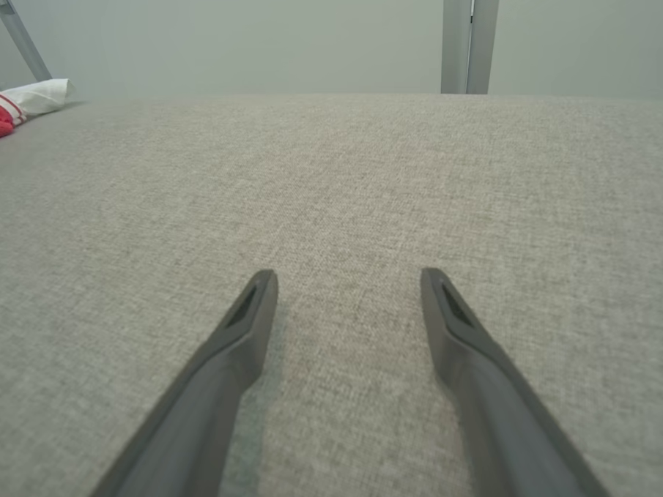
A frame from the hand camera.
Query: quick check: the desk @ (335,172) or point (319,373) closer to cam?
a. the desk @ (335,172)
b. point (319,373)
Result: b. point (319,373)
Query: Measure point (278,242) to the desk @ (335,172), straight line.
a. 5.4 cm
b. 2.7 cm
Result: a. 5.4 cm
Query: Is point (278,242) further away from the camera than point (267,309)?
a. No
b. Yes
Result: b. Yes
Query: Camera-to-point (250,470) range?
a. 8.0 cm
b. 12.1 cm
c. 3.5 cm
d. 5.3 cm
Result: a. 8.0 cm
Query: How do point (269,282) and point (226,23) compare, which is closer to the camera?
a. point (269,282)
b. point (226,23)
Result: a. point (269,282)
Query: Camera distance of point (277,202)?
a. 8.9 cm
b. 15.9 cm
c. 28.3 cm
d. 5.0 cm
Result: b. 15.9 cm
